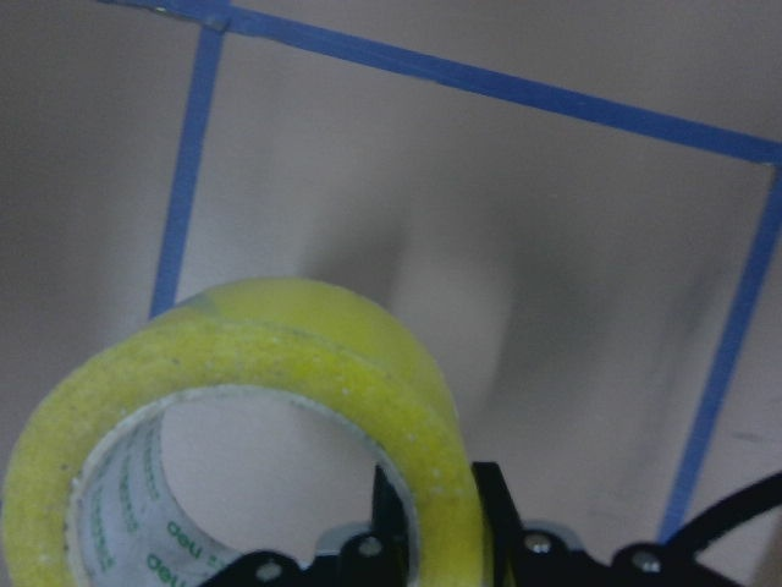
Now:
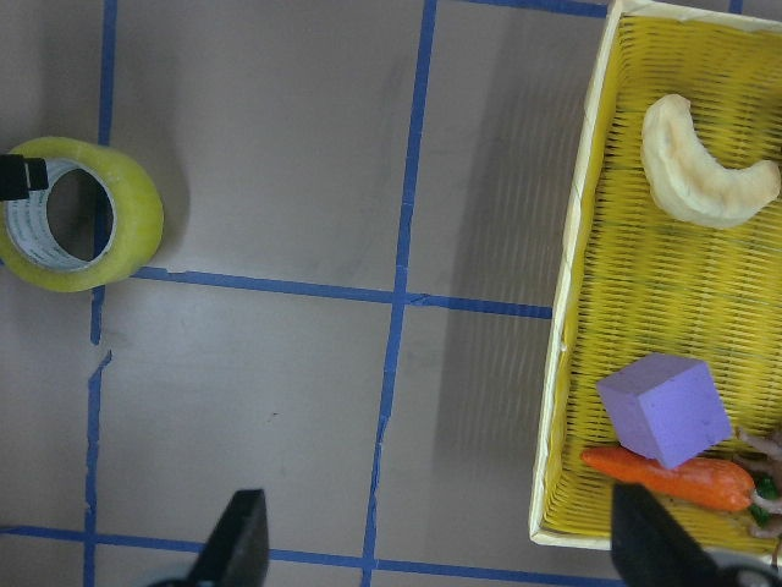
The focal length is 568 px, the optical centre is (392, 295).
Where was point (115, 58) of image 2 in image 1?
[196, 194]
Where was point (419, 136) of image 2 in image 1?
[717, 404]
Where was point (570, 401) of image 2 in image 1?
out of view
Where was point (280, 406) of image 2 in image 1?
out of view
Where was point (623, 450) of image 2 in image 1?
out of view
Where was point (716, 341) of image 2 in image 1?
out of view
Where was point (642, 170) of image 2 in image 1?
out of view
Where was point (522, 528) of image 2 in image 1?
out of view
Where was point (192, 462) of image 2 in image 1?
out of view
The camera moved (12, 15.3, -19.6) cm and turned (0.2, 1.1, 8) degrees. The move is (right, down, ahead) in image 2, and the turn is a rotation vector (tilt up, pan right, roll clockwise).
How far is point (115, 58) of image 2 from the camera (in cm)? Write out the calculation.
In image 1: (196, 194)
Lens distortion: small
With the camera's turn undone = (196, 194) rotated by (-0.2, -1.1, -8) degrees = (172, 225)
Shift in y = 225 − 58 = 167 px
Pixels from centre = 225 − 295 = -70 px
Depth = (focal length × move down − pixels from centre × move ahead) ÷ shift = (568 × 15.3 − (-70) × (-19.6)) ÷ 167 = (8690.4 − 1372) ÷ 167 = 7318.4 ÷ 167 = 43.8 cm
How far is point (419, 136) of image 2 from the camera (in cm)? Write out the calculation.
In image 1: (717, 404)
Lens distortion: small
With the camera's turn undone = (717, 404) rotated by (-0.2, -1.1, -8) degrees = (715, 360)
Shift in x = 715 − 419 = 296 px
Pixels from centre = 715 − 392 = 323 px
Depth = (focal length × move right − pixels from centre × move ahead) ÷ shift = (568 × 12 − 323 × (-19.6)) ÷ 296 = (6816 − (-6330.8)) ÷ 296 = 13146.8 ÷ 296 = 44.4 cm
